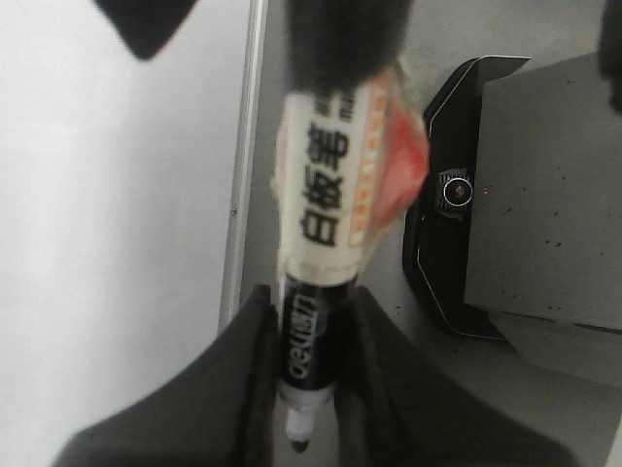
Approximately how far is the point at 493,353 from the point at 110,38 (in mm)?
952

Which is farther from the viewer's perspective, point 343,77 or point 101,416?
point 101,416

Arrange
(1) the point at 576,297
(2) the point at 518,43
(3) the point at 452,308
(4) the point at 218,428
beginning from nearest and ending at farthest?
(4) the point at 218,428, (1) the point at 576,297, (3) the point at 452,308, (2) the point at 518,43

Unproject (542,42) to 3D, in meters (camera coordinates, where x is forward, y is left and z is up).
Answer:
(1.020, -0.490, 0.360)

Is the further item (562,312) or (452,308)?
(452,308)

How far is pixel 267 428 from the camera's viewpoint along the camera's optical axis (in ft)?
0.308

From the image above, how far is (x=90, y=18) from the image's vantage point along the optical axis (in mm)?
262

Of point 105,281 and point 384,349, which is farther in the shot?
point 105,281

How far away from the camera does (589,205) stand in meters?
0.557

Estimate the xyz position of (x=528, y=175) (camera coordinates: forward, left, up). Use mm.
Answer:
(677, -305, 51)

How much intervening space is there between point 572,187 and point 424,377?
592 millimetres

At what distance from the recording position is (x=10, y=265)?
0.241m

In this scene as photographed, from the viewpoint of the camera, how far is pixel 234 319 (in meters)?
0.104

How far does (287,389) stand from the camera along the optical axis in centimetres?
10.8

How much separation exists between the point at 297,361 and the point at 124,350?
23.0 cm

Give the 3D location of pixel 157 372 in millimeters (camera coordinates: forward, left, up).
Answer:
(318, 102, -106)

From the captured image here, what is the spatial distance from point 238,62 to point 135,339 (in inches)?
8.13

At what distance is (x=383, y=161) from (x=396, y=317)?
98.2 cm

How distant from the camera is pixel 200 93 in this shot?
0.328 metres

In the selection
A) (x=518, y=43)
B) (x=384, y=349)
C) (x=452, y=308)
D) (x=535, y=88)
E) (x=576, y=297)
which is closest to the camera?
(x=384, y=349)

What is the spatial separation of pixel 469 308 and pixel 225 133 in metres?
0.692

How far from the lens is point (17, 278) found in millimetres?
244

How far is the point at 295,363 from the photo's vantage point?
104 mm
